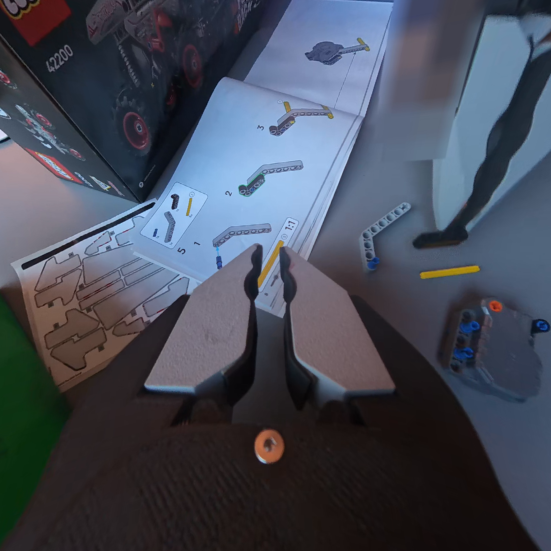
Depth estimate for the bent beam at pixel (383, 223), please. 189 mm
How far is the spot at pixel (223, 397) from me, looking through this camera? 70 mm
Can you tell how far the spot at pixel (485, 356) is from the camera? 137 mm
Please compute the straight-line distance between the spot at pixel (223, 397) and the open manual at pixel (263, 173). 177 mm
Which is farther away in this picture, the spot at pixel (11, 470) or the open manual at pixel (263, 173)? the open manual at pixel (263, 173)
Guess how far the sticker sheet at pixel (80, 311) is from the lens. 178 mm
